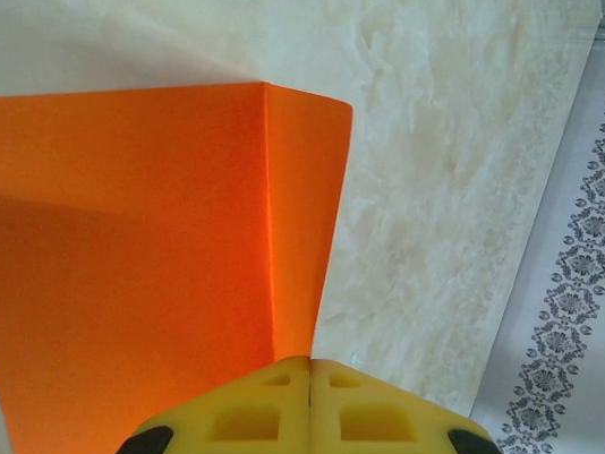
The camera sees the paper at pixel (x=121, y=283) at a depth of 4.9 inches.
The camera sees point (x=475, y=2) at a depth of 10.9 inches.
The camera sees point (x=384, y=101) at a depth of 8.8 inches.
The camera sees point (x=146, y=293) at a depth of 5.1 inches.
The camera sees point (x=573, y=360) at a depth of 25.0 inches.
